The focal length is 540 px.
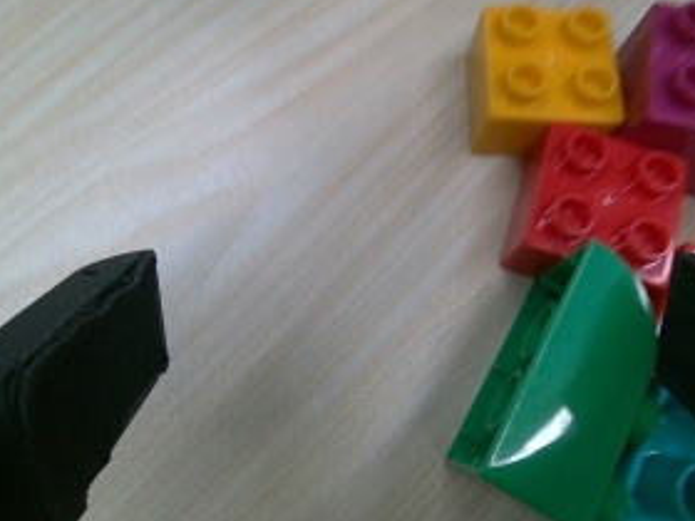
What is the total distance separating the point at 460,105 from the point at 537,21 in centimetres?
2.8

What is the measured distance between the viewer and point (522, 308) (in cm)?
12.3

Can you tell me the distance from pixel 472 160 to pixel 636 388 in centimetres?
6.9

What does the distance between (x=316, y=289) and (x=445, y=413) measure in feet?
0.135

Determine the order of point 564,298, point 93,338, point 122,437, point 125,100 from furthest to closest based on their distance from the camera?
1. point 125,100
2. point 122,437
3. point 564,298
4. point 93,338

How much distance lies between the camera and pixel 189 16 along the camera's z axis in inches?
5.97

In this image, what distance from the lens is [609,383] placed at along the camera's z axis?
0.310 feet

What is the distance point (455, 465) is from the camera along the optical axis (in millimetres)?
114

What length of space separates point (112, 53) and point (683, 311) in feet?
0.488

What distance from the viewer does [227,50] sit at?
0.148 meters

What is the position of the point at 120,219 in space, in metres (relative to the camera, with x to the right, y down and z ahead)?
(-0.056, -0.010, 0.134)

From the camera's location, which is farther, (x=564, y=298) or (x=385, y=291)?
(x=385, y=291)

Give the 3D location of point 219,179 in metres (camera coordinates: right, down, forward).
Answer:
(-0.032, -0.020, 0.137)

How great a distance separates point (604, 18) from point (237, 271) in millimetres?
107

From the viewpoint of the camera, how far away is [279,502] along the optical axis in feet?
0.382

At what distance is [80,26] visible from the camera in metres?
0.150

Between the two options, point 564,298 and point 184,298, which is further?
point 184,298

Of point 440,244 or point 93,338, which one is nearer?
point 93,338

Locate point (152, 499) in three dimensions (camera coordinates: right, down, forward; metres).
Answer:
(-0.041, 0.051, 0.117)

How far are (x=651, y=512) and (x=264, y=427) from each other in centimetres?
7.8

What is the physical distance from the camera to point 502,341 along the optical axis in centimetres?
12.5

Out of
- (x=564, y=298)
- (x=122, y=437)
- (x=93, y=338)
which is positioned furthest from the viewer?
(x=122, y=437)

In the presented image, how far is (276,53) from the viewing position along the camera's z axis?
0.148 m
